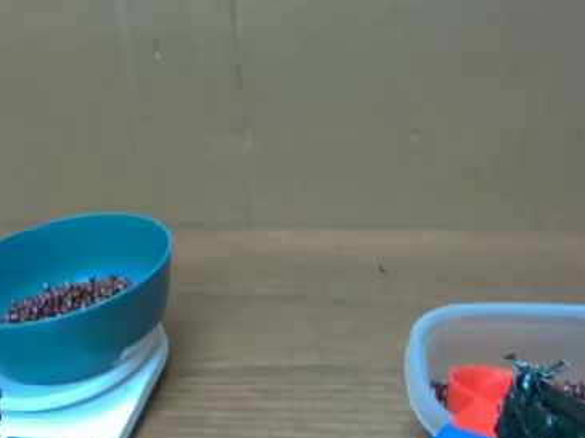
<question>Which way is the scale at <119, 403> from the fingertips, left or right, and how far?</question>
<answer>Left by 0.09m</answer>
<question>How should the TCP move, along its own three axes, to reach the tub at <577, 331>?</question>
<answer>Right by 0.20m, then down by 0.13m, then forward by 0.19m</answer>
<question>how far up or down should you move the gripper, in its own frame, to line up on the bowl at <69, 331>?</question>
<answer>Down by 0.13m</answer>
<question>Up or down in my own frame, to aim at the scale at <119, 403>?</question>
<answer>Down</answer>
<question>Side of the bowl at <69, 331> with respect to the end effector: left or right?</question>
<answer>Left</answer>
